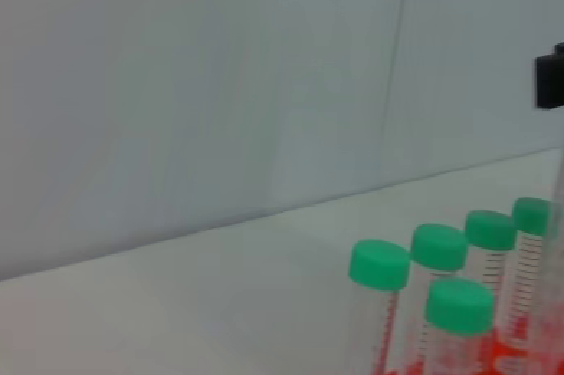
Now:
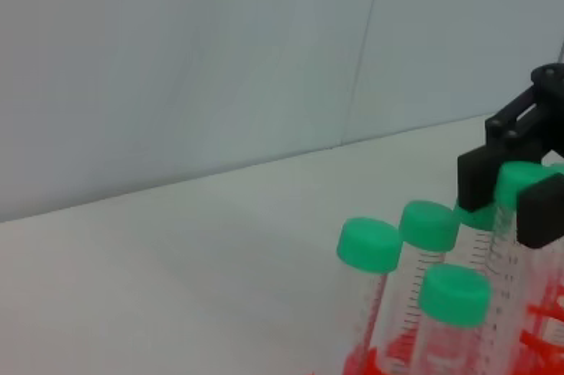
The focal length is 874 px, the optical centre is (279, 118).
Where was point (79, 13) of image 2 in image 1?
[110, 70]
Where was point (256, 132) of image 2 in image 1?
[286, 177]
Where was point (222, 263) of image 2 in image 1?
[254, 302]
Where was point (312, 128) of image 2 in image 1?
[341, 171]
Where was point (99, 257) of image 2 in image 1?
[137, 301]
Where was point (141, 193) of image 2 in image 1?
[176, 239]
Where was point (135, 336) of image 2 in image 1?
[172, 373]
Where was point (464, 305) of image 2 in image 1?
[466, 315]
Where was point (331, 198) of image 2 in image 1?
hidden
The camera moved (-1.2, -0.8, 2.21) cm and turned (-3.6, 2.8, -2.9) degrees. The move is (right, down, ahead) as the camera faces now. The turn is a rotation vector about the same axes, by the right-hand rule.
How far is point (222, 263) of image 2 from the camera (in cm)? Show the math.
Match in image 1: (254, 302)
Lens distortion: small
With the camera's turn undone = (254, 302) rotated by (3.6, -2.8, 2.9) degrees = (204, 243)
Shift in y = 243 - 263 = -20 px
Pixels from centre = 243 - 118 = 125 px
Depth = (focal length · move down - pixels from centre · move ahead) / shift = (874 · (-0.8) - 125 · 2.21) / (-20) = (-699.2 - 276.25) / (-20) = -975.45 / (-20) = 48.8 cm
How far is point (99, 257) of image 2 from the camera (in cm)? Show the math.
Match in image 1: (137, 301)
Lens distortion: small
With the camera's turn undone = (137, 301) rotated by (3.6, -2.8, 2.9) degrees = (87, 237)
Shift in y = 237 - 257 = -20 px
Pixels from centre = 237 - 118 = 119 px
Depth = (focal length · move down - pixels from centre · move ahead) / shift = (874 · (-0.8) - 119 · 2.21) / (-20) = (-699.2 - 262.99) / (-20) = -962.19 / (-20) = 48.1 cm
